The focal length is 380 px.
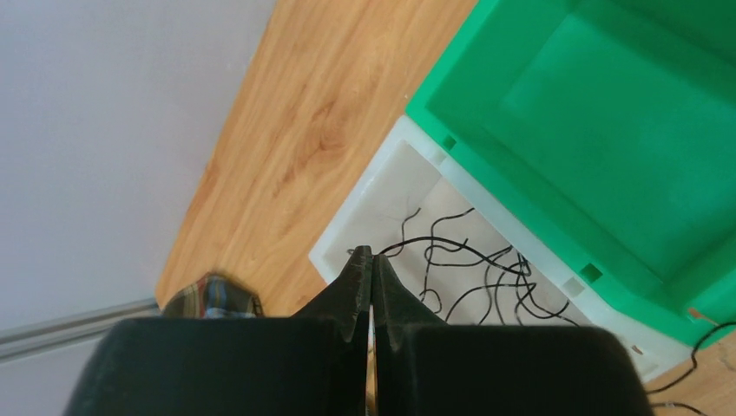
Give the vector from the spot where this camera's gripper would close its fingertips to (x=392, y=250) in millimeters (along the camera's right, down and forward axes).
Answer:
(15, 13, 156)

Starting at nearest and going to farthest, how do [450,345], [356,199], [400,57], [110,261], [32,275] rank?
[450,345], [356,199], [400,57], [32,275], [110,261]

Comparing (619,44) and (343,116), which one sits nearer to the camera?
(619,44)

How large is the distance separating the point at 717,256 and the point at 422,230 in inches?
6.74

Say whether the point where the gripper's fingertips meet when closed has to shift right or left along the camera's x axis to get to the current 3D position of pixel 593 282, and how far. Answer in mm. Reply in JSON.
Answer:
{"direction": "right", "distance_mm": 92}

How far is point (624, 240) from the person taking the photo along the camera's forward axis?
8.30 inches

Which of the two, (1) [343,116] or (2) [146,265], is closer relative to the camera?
(1) [343,116]

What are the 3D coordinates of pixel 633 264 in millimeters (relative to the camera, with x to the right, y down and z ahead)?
(133, 27, 191)

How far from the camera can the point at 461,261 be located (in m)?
0.27

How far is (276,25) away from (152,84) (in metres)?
0.14

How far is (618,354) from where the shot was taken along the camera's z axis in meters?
0.03

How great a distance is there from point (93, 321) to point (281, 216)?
1.277 ft

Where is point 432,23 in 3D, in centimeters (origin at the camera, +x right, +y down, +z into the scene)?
(4.4, -14.2, 28.2)

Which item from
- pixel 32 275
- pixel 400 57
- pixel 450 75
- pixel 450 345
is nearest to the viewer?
pixel 450 345

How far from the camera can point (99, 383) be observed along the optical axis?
3.1cm

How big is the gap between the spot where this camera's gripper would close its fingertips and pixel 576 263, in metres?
0.09

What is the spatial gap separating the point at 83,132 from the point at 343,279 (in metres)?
0.39

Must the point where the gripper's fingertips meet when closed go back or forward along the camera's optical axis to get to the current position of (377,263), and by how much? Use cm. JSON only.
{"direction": "back", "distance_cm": 2.5}

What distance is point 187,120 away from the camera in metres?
0.43

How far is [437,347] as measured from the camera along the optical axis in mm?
33

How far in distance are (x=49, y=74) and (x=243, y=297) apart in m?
0.28

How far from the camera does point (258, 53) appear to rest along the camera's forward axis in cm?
41.2

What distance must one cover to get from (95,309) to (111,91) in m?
0.37

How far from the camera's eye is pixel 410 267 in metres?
0.30

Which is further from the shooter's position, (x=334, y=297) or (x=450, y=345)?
(x=334, y=297)

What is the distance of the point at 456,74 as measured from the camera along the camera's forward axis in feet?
0.64

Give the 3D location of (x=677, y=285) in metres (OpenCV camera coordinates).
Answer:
(0.151, 0.037, 0.185)
